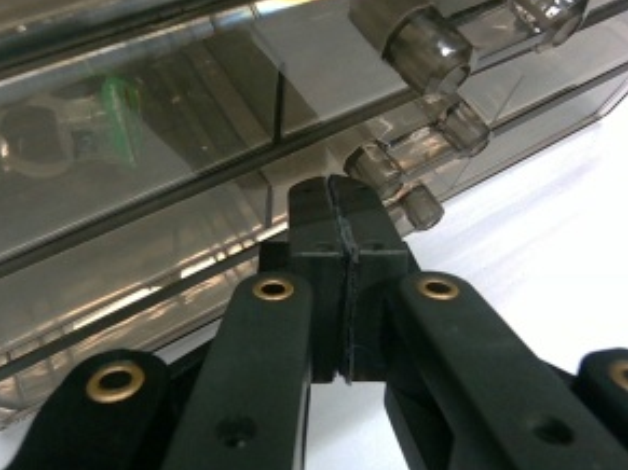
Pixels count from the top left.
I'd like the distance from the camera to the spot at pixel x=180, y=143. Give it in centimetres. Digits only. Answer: 6.3
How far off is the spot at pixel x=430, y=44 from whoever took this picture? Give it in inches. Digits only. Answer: 2.8
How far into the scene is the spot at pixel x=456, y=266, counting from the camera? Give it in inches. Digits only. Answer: 6.1
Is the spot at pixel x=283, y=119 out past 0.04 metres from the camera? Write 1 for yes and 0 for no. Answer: 1
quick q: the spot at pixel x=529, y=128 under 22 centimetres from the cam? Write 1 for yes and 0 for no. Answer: 1
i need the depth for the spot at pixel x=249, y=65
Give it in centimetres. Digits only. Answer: 6.5
